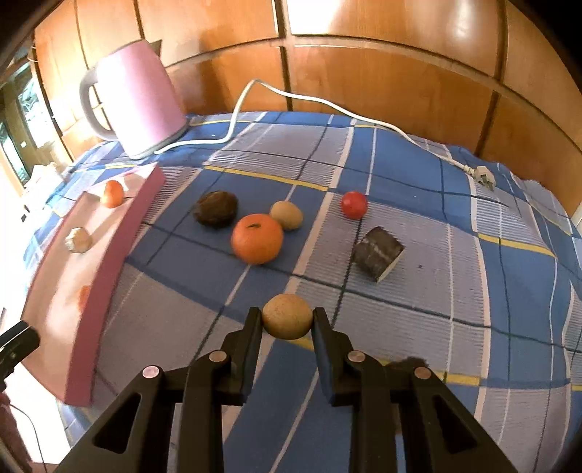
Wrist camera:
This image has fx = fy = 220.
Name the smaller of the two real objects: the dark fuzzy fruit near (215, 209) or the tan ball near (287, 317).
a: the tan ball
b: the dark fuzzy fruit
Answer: a
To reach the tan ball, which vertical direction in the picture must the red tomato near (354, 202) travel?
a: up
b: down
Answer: b
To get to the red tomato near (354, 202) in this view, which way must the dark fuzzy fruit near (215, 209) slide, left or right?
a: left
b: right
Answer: b
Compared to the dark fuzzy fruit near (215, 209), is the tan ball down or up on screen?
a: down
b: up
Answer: a
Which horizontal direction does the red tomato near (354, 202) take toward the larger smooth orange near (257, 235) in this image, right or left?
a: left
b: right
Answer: a
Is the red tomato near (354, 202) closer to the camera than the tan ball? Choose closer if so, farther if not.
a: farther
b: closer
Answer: a
